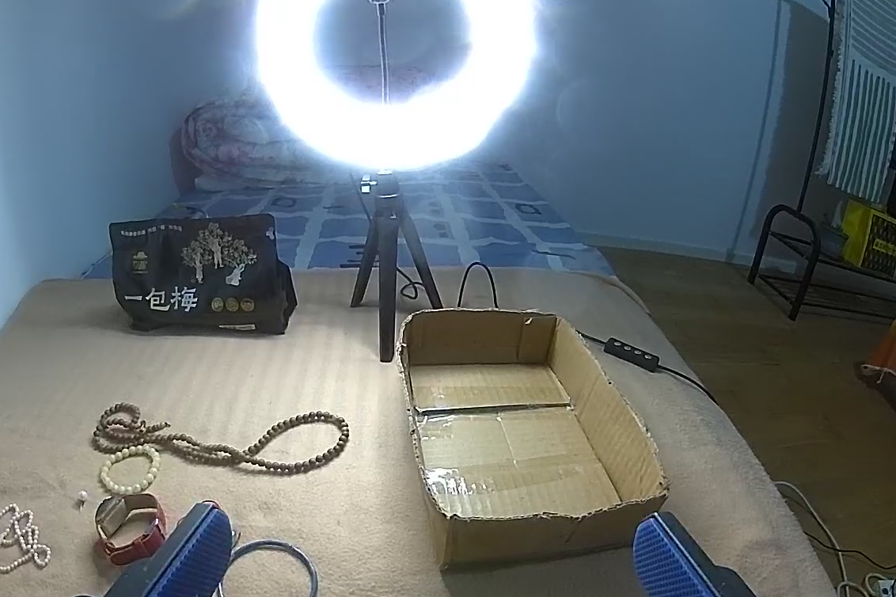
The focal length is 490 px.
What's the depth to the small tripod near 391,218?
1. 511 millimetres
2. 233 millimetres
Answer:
1
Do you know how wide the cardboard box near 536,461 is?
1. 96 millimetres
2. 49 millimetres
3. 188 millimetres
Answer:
3
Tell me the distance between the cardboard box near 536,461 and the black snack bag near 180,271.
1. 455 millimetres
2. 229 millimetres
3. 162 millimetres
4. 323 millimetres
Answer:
1
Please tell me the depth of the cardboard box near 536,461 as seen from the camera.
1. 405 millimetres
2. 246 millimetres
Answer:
1
